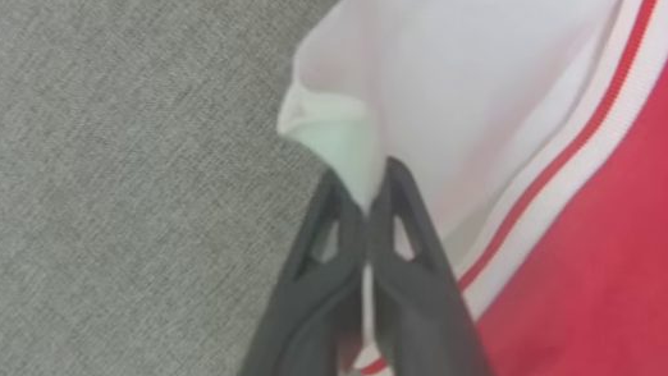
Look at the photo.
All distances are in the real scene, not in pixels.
What is the direct line distance between pixel column 625, row 303 and pixel column 152, row 41? Round it.
About 16 cm, straight-line.
Using depth, how far is pixel column 621, row 70 from pixel column 516, row 209? Round it.
~5 cm
Let me check the distance from pixel column 653, row 3 to pixel column 173, row 76. Round it.
About 14 cm.
What is the depth value of pixel column 653, row 3? Round it.
Close to 16 cm.
what is distance of pixel column 152, row 41 to the camera
Round it.
Looks like 19 cm.
What's the depth of pixel column 485, row 280 in this frame? Round it.
Somewhere near 18 cm.
Depth reading at pixel column 516, row 209? Round it.
Its depth is about 18 cm.
Where along the depth axis is pixel column 621, row 70, counting from the camera? Round it.
Maybe 17 cm.
